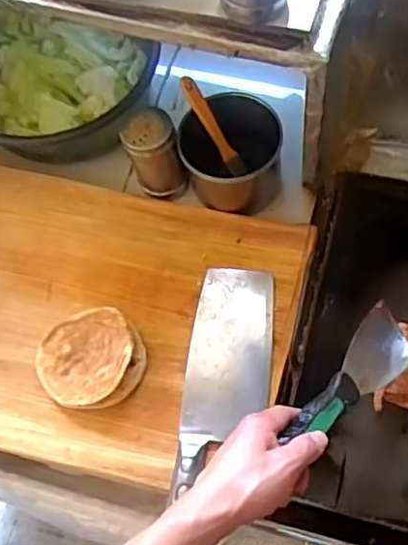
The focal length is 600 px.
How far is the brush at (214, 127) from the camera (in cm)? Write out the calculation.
Edge pixels: (182, 77), (241, 176)
Physical size parallel to the image plane ≈ 13.8 cm
Size in pixels = √((241 − 182)² + (176 − 77)²) = 115 px
Depth = focal length × physical size ÷ size in pixels = 600 × 13.8 ÷ 115 = 72.0 cm
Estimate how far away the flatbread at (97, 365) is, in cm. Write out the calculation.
Edge pixels: (34, 359), (146, 359)
Physical size parallel to the image plane ≈ 12.1 cm
Size in pixels = 146 − 34 = 112 px
Depth = focal length × physical size ÷ size in pixels = 600 × 12.1 ÷ 112 = 64.8 cm
